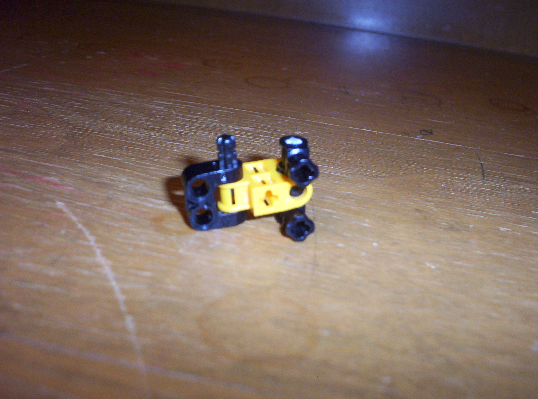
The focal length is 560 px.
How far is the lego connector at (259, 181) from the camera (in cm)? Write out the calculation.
Opposite edges: (181, 174), (318, 174)
Physical size: about 3.6 cm
Apparent size = 318 - 181 = 137 px
Distance from the camera = focal length * physical size / apparent size = 560 * 3.6 / 137 = 14.7 cm
